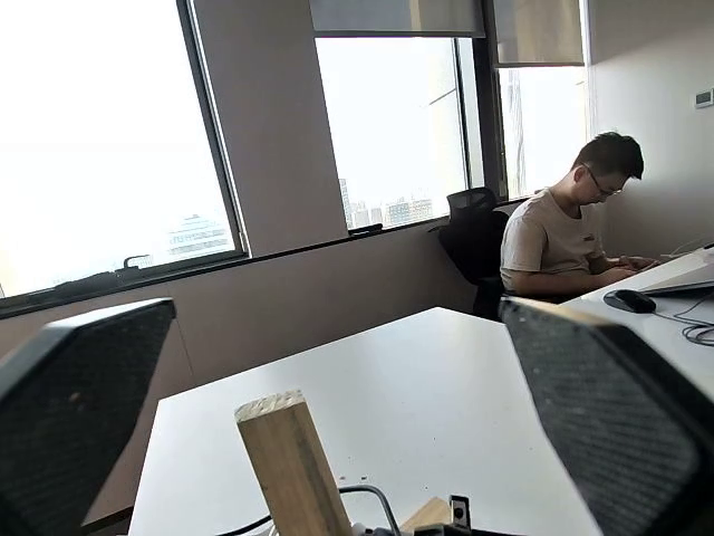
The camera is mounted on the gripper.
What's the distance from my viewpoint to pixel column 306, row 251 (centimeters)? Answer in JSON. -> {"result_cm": 145.8}
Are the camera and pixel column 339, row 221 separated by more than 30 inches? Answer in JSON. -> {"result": true}
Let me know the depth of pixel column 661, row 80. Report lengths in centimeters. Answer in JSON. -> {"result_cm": 168.9}
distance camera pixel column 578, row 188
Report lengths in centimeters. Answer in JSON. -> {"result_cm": 118.1}
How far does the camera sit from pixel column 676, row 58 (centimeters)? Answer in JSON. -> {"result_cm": 160.8}
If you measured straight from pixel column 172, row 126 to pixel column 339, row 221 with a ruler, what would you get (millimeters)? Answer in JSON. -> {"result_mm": 742}
